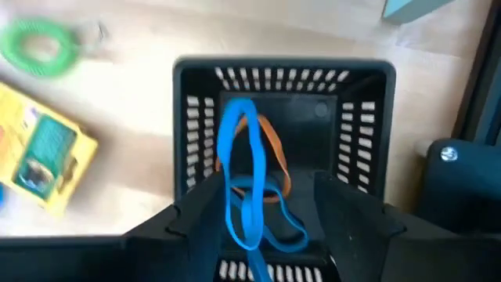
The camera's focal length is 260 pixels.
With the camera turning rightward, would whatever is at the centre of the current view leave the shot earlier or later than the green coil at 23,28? Later
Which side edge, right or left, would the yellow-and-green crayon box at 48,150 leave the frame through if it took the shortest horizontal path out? Left
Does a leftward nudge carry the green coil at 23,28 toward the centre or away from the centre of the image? Away from the centre
